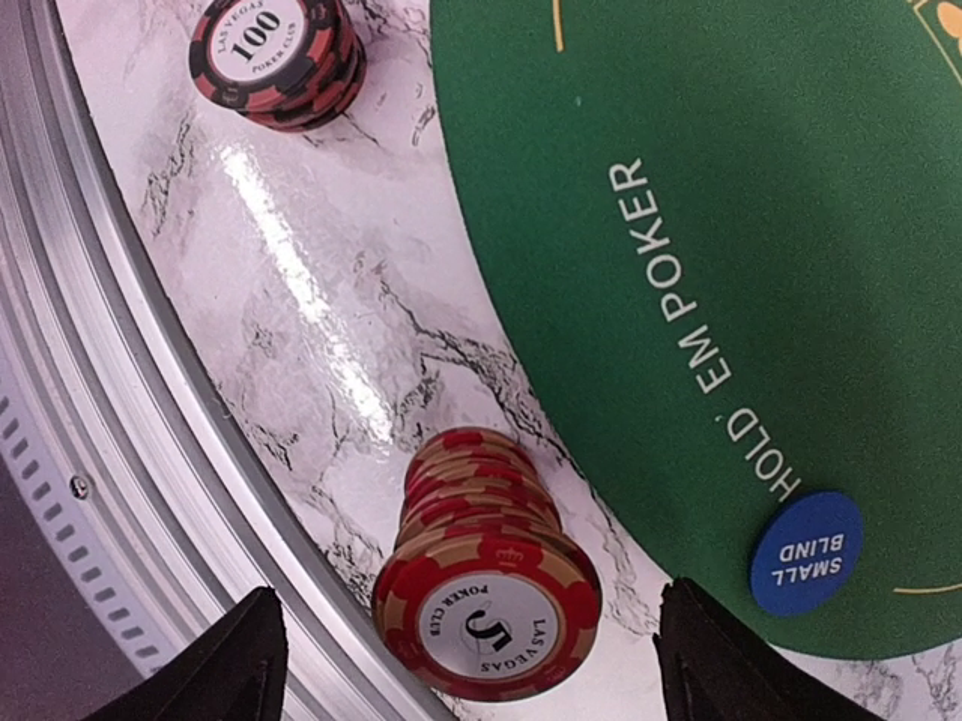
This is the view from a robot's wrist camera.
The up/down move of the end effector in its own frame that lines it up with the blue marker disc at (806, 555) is 0.04 meters down.
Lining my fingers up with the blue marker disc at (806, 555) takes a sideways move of 0.12 meters to the right.
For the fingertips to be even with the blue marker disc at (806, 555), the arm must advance 0.04 meters.
